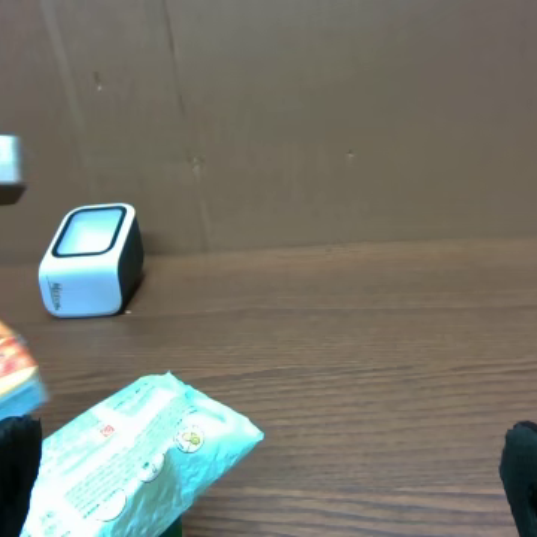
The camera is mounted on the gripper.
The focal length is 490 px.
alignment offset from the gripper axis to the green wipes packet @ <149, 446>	Left 5.0 cm and down 7.7 cm.
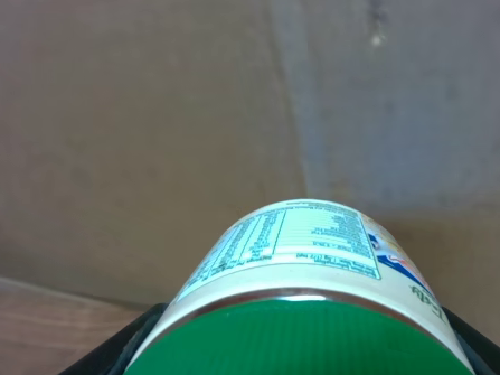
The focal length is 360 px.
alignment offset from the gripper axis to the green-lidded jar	Right 0.3 cm and up 2.5 cm.
